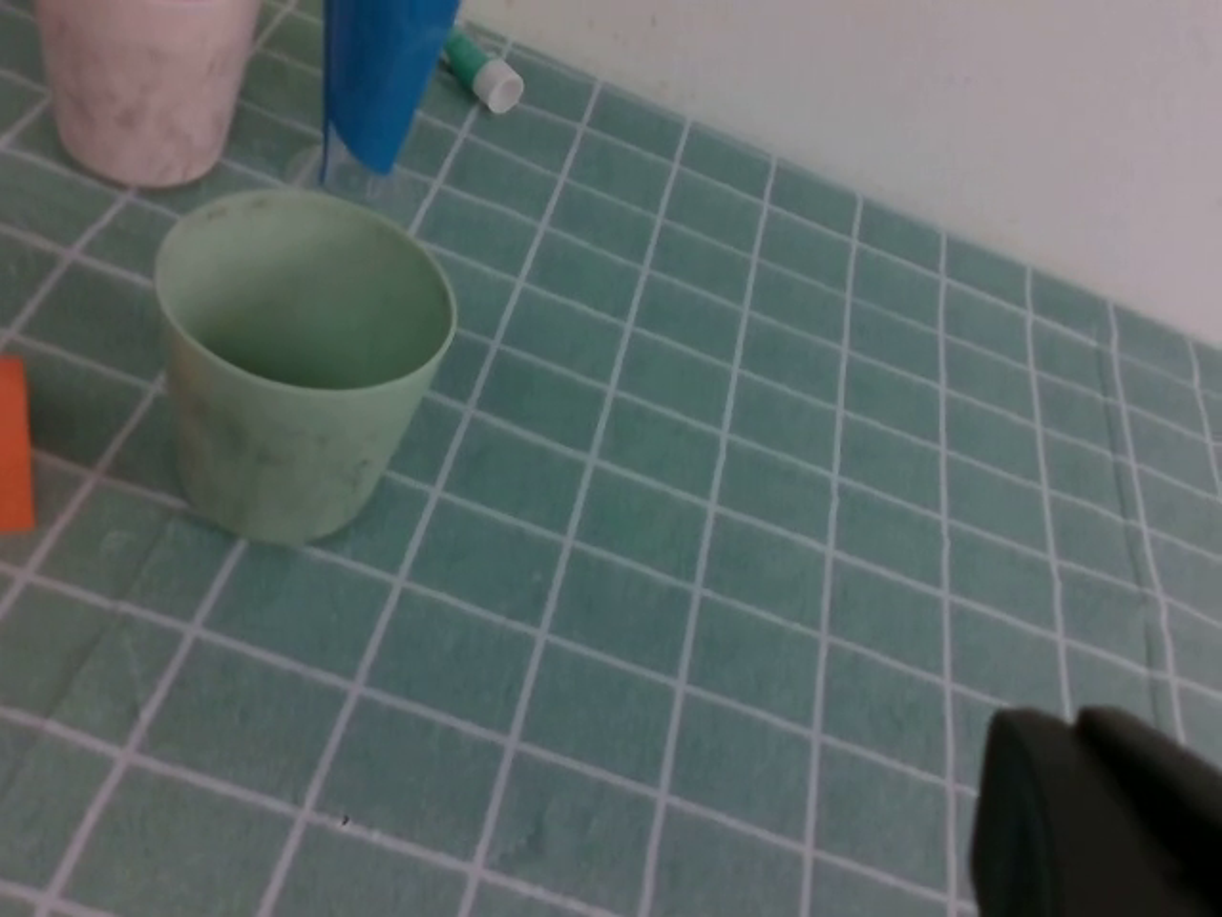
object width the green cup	7.5 cm
